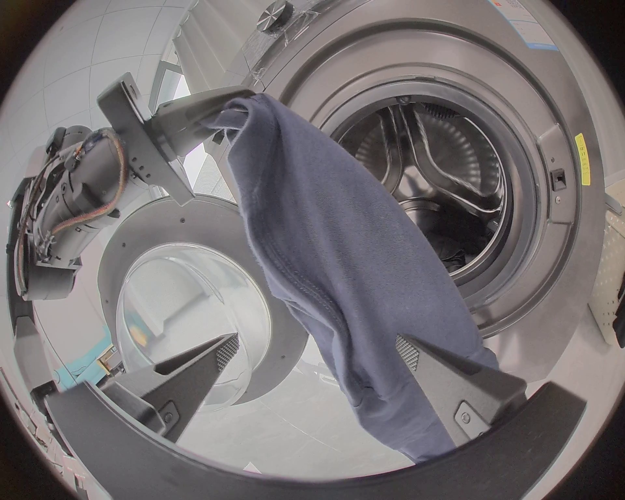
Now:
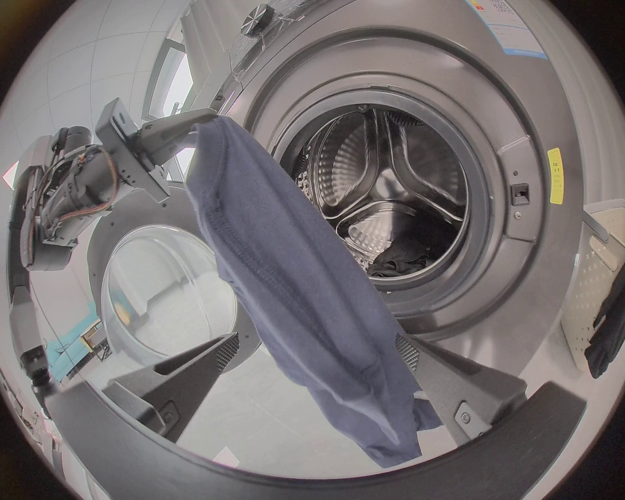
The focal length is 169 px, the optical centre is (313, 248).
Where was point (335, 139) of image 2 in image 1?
[350, 142]
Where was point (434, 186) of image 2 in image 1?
[459, 180]
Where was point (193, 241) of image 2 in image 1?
[215, 256]
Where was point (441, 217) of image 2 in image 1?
[465, 211]
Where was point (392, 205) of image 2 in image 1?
[417, 203]
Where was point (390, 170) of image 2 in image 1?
[413, 167]
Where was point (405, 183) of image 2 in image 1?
[430, 178]
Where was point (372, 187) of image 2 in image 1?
[396, 186]
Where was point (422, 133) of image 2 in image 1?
[436, 129]
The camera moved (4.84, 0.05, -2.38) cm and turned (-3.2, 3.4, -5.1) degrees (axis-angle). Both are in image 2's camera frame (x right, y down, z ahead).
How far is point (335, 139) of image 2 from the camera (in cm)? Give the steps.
In image 1: (350, 142)
Lens distortion: too large to triangulate
Depth by eye ≈ 45.1 cm
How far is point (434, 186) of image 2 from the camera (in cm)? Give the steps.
In image 1: (459, 180)
Lens distortion: too large to triangulate
Depth by eye ≈ 35.8 cm
